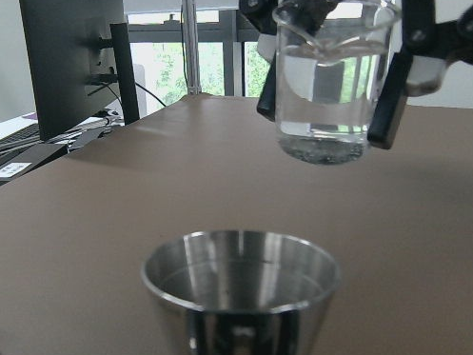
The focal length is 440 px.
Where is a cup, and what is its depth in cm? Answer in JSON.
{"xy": [241, 296], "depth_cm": 25.6}
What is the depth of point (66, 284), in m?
0.486
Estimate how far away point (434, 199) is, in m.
0.624
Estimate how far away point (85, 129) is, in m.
1.291
